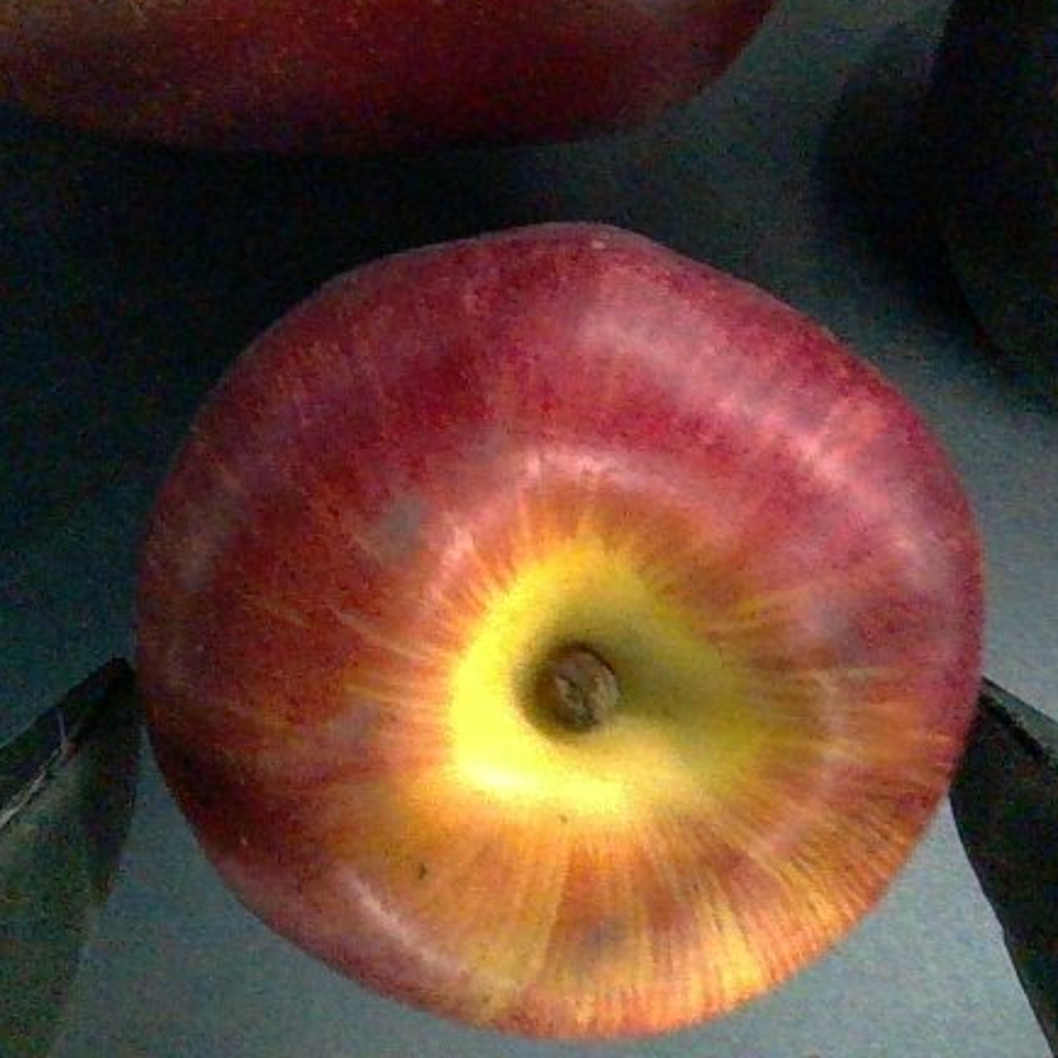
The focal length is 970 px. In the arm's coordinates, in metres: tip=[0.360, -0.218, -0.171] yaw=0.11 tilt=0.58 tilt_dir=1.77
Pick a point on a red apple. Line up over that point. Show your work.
Red apple: pixel (557, 622)
Spot straight below the gripper: (534, 702)
Offset right in the picture ≈ 0.001 m
Offset up in the picture ≈ 0.010 m
Picture right, in the arm's axes = (cos(yaw), sin(yaw)) = (cos(0.11), sin(0.11)) = (0.994, 0.110)
Picture up, in the arm's axes = (-sin(yaw), cos(yaw)) = (-0.110, 0.994)
Move = offset right × picture right + offset up × picture up = 0.001 × (0.994, 0.110) + 0.010 × (-0.110, 0.994) = (0.000, 0.010) m
Target = tip + move = (0.360, -0.218) + (0.000, 0.010) = (0.360, -0.208) m
Distance to move = √(0.000² + 0.010²) = 0.010 m
Lined up to begin with (within 0.02 m)? 0.010 < 0.02, so yes
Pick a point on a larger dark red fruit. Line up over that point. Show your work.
Larger dark red fruit: pixel (291, 13)
Spot straight below the gripper: (534, 702)
Offset right in the picture ≈ -0.022 m
Offset up in the picture ≈ 0.062 m
Picture right, in the arm's axes = (cos(yaw), sin(yaw)) = (cos(0.11), sin(0.11)) = (0.994, 0.110)
Picture up, in the arm's axes = (-sin(yaw), cos(yaw)) = (-0.110, 0.994)
Move = offset right × picture right + offset up × picture up = -0.022 × (0.994, 0.110) + 0.062 × (-0.110, 0.994) = (-0.029, 0.059) m
Target = tip + move = (0.360, -0.218) + (-0.029, 0.059) = (0.331, -0.159) m
Distance to move = √((-0.029)² + 0.059²) = 0.066 m
Lined up to begin with (within 0.02 m)? 0.066 ≥ 0.02, so no
